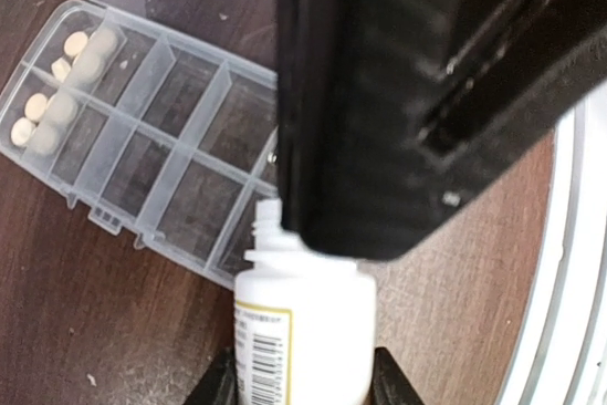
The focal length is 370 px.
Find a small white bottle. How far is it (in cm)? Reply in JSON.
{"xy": [301, 340], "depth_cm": 6.7}
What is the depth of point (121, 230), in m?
0.120
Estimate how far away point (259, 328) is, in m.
0.070
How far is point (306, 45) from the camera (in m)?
0.031
